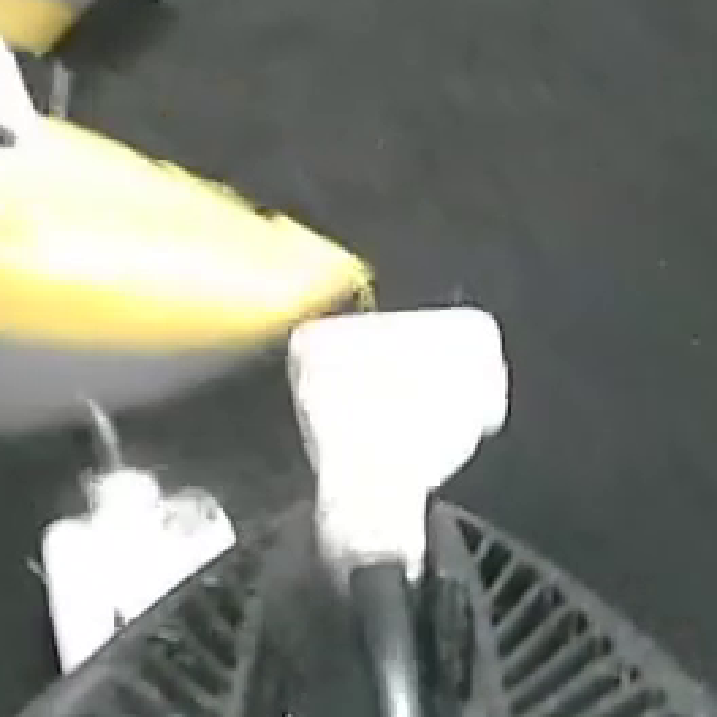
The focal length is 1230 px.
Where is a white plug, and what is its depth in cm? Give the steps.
Pixel: (403, 392)
Edges: (394, 314), (411, 577)
Size in pixels = √((411 - 394)² + (577 - 314)²) = 264 px
Physical size ≈ 2.7 cm
Depth = focal length × physical size / size in pixels = 1230 × 2.7 / 264 = 12.6 cm
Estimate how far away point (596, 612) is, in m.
0.108
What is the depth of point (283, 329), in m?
0.127
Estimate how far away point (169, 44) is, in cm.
23.2
